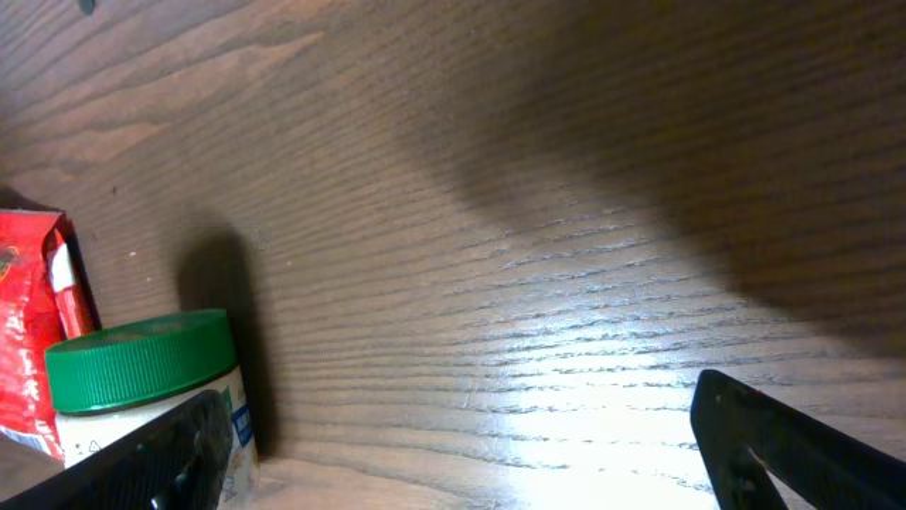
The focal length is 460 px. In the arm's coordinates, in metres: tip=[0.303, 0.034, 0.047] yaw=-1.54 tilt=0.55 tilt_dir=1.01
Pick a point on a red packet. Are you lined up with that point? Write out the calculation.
Red packet: pixel (46, 313)
Where the gripper would land: (534, 339)
Offset right in the image ≈ -0.281 m
Offset up in the image ≈ -0.023 m (as if seen from straight overhead; perspective puts the point's pixel above the landing spot)
Image right, in the arm's axes = (cos(yaw), sin(yaw)) = (cos(-1.54), sin(-1.54)) = (0.031, -1.000)
Image up, in the arm's axes = (-sin(yaw), cos(yaw)) = (1.000, 0.031)
Move = offset right × image right + offset up × image up = -0.281 × (0.031, -1.000) + (-0.023) × (1.000, 0.031) = (-0.032, 0.280) m
New position = tip + move = (0.303, 0.034) + (-0.032, 0.280) = (0.271, 0.314) m
Length of the move = √((-0.032)² + 0.280²) = 0.282 m
Lined up (within 0.02 m)? 0.282 ≥ 0.02, so no
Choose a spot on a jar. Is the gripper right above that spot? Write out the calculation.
Jar: pixel (130, 369)
Where the gripper would land: (534, 339)
Offset right in the image ≈ -0.137 m
Offset up in the image ≈ -0.018 m
Image right, in the arm's axes = (cos(yaw), sin(yaw)) = (cos(-1.54), sin(-1.54)) = (0.031, -1.000)
Image up, in the arm's axes = (-sin(yaw), cos(yaw)) = (1.000, 0.031)
Move = offset right × image right + offset up × image up = -0.137 × (0.031, -1.000) + (-0.018) × (1.000, 0.031) = (-0.022, 0.136) m
New position = tip + move = (0.303, 0.034) + (-0.022, 0.136) = (0.281, 0.170) m
Length of the move = √((-0.022)² + 0.136²) = 0.138 m
Lined up (within 0.02 m)? 0.138 ≥ 0.02, so no
